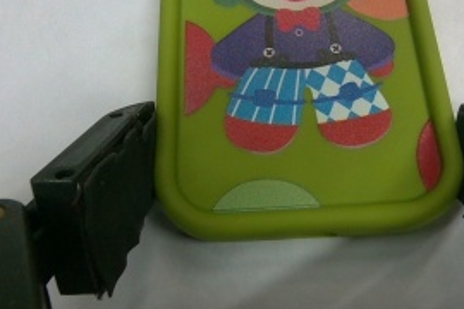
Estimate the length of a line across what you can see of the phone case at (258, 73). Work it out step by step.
Actual span ≈ 7.3 cm
Opposite edges: (158, 73), (442, 73)
Span in pixels = 442 − 158 = 284 px
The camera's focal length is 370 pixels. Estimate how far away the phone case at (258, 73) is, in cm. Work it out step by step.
Distance from the camera = focal length × actual span ÷ span in pixels = 370 × 7.3 ÷ 284 = 9.5 cm
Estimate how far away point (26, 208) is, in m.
0.062
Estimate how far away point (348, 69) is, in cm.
10.0
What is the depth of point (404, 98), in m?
0.097
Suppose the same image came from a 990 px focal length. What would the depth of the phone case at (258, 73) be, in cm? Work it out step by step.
Distance from the camera = focal length × actual span ÷ span in pixels = 990 × 7.3 ÷ 284 = 25.4 cm
